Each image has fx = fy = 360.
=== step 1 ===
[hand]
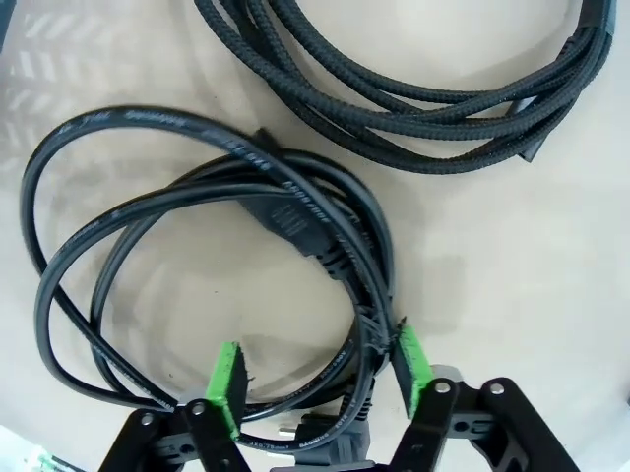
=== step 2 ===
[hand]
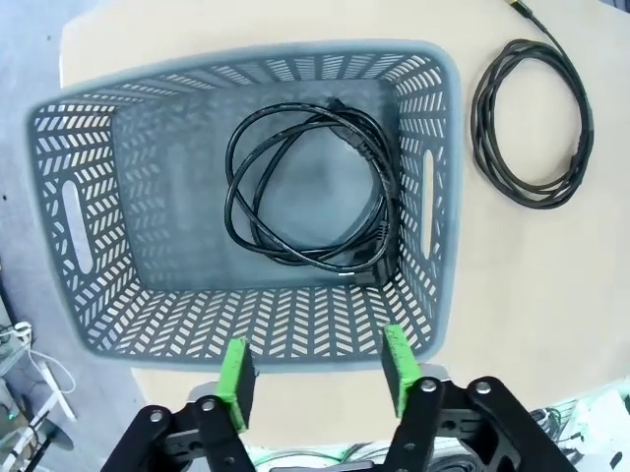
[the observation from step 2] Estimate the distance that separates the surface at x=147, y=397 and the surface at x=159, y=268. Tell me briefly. ~230 millimeters
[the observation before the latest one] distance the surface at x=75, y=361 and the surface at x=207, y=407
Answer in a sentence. It's about 126 millimeters.
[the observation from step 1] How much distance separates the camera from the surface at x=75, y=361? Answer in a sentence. I'd say 165 millimeters.
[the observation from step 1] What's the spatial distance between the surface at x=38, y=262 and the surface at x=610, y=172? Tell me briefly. roughly 263 millimeters
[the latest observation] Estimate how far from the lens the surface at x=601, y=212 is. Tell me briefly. Approximately 340 millimeters.
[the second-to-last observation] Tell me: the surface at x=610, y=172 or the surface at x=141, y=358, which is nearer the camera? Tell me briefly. The surface at x=610, y=172, by the look of it.
